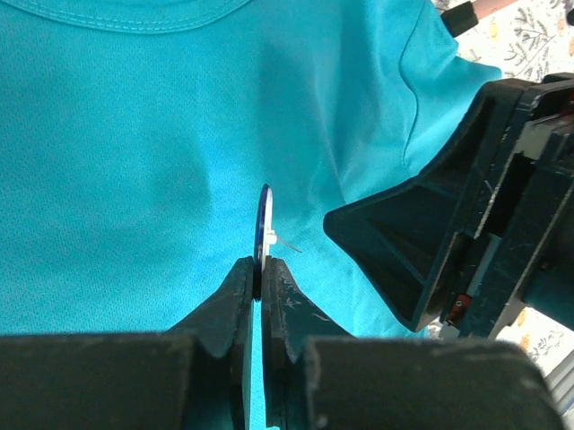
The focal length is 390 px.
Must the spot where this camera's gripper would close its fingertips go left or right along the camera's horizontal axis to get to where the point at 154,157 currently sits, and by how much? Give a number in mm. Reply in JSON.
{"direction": "left", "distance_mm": 51}

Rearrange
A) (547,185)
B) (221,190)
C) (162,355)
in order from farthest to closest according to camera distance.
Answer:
(221,190) > (547,185) > (162,355)

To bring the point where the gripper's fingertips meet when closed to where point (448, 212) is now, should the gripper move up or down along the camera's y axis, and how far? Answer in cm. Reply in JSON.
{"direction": "up", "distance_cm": 2.1}

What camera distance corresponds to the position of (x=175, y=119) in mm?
178

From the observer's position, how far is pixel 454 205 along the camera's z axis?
14.6 centimetres

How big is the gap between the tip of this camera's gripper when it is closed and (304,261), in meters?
0.089

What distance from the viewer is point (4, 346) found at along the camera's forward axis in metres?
0.031

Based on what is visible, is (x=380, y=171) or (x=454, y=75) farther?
(x=454, y=75)

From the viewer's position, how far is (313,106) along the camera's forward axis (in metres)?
0.223

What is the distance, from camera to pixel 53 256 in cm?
15.3

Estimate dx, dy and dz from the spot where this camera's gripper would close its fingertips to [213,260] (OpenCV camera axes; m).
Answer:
(-0.029, 0.003, 0.049)

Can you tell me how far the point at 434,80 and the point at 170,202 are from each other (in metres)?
0.207

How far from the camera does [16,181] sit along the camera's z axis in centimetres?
14.3

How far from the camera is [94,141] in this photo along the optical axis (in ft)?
0.520

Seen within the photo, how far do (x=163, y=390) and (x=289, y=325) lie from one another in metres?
0.053

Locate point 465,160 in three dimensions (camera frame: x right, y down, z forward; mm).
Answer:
(63, -19, 140)

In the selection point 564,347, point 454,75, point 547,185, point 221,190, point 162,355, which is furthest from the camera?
point 564,347

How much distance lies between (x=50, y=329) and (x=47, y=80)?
101mm

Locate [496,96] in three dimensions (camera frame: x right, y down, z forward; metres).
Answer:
(0.063, -0.036, 0.119)

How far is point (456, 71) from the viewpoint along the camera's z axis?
11.41 inches

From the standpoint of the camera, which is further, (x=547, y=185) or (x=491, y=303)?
(x=491, y=303)

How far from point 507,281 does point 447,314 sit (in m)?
0.035

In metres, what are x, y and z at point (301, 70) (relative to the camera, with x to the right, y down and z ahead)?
(0.008, -0.081, 0.216)

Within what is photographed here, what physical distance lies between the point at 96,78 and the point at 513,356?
0.172 meters

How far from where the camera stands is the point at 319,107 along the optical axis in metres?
0.227

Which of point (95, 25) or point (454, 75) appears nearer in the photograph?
point (95, 25)

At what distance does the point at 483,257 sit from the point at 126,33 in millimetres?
168
